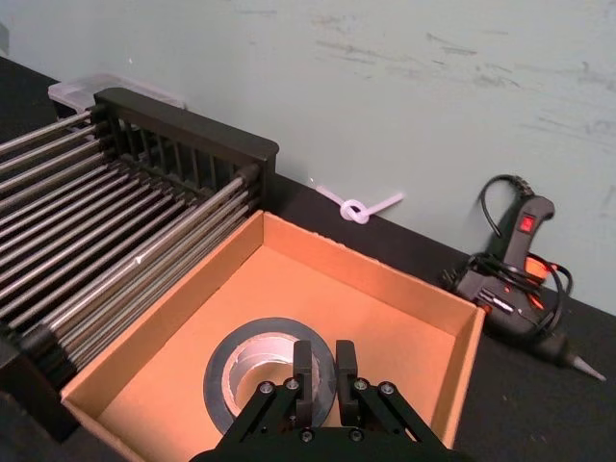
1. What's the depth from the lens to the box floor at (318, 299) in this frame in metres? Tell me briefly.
Depth: 0.319 meters.
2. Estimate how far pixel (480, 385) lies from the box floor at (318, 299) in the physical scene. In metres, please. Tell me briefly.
I get 0.138 meters.
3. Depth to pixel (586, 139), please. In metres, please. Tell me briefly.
Pixel (586, 139) sits about 0.269 meters away.
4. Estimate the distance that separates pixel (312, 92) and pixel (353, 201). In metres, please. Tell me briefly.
Looks like 0.117 meters.
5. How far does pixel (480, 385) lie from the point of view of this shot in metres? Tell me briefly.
About 0.274 meters from the camera.
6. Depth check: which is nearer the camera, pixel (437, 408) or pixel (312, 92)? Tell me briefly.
The closer one is pixel (437, 408).
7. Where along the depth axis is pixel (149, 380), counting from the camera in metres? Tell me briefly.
It's 0.257 meters away.
